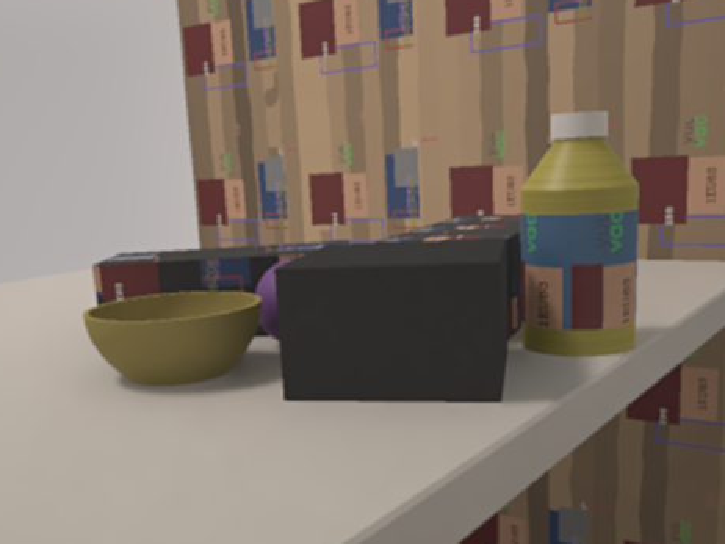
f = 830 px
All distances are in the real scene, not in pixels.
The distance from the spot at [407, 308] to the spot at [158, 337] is 5.2 in.
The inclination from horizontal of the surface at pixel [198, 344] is 70 degrees.
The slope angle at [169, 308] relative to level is 78 degrees.
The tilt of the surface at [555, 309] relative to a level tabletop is 90 degrees.
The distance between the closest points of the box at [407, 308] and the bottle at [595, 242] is 0.4 in.
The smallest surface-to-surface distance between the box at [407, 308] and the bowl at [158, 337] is 1.2 in.
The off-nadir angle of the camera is 83 degrees.
